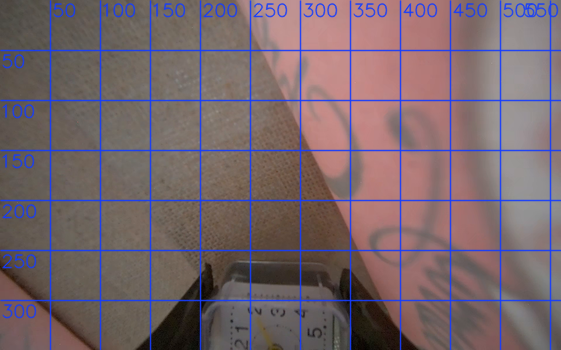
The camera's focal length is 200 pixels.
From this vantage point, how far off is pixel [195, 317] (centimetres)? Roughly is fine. approx. 7 cm
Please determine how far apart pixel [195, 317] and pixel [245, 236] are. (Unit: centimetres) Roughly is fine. approx. 4 cm
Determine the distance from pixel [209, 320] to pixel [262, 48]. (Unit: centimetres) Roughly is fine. approx. 9 cm
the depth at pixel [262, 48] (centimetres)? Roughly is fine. approx. 7 cm
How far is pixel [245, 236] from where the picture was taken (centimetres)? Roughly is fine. approx. 10 cm
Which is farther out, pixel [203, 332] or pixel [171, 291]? pixel [171, 291]
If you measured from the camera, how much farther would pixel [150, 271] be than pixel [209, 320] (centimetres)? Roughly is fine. approx. 3 cm
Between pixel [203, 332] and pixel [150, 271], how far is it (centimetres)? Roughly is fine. approx. 6 cm
